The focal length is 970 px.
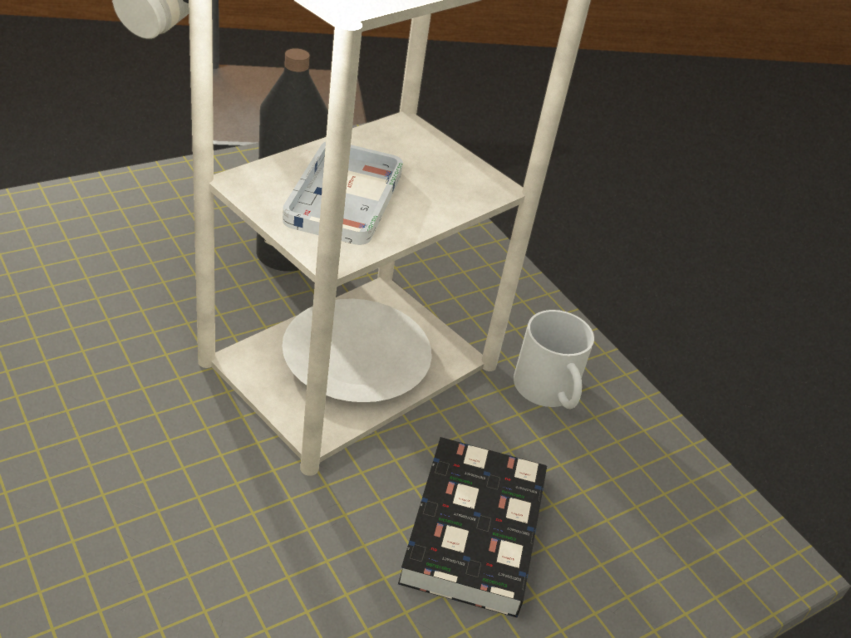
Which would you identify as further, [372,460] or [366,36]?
[366,36]

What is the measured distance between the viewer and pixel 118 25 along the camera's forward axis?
12.587 ft

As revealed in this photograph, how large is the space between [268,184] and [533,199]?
297 mm

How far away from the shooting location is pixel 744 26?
429.8 cm

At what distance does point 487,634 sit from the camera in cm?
98.7

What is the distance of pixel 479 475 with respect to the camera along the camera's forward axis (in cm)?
110.1

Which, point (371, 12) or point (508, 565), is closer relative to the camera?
point (371, 12)

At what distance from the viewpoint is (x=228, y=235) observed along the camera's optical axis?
1.417m

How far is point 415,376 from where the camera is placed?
1.217m

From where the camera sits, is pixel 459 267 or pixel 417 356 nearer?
pixel 417 356

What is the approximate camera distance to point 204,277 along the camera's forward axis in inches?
43.92

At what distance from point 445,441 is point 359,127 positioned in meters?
0.387

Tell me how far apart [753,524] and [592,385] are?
0.266 meters

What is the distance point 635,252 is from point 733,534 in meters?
2.108

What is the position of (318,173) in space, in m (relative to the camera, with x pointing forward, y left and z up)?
(1.070, 0.118, 0.161)

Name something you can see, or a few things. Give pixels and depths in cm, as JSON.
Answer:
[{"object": "book", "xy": [475, 527], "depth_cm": 104.6}, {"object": "plate", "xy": [363, 350], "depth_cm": 125.4}]

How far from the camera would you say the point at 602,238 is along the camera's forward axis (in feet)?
10.472

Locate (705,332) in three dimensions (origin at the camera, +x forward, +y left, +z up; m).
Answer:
(2.895, -0.836, -0.041)
